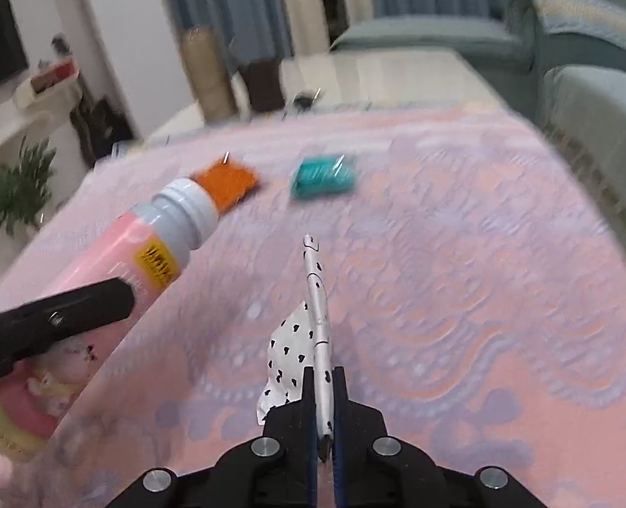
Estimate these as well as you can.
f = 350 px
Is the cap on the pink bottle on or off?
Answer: The white cap is on the bottle.
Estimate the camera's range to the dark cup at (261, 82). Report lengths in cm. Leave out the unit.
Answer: 53
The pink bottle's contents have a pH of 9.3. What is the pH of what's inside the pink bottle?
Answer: The pH of the pink bottle's contents is 9.3.
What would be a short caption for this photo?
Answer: Gripper holding a spotted white item over a patterned cloth
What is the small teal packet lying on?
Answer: The pink patterned cloth
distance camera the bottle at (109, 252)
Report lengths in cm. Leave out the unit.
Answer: 14
